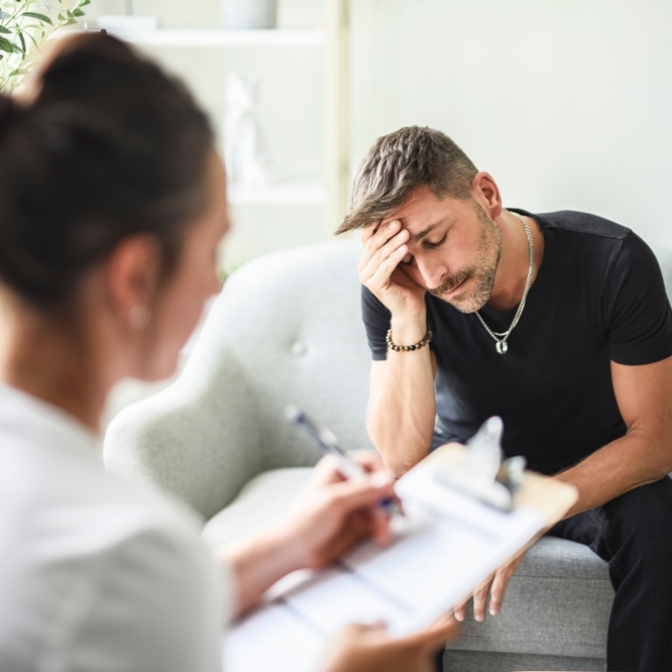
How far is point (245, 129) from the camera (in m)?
2.21
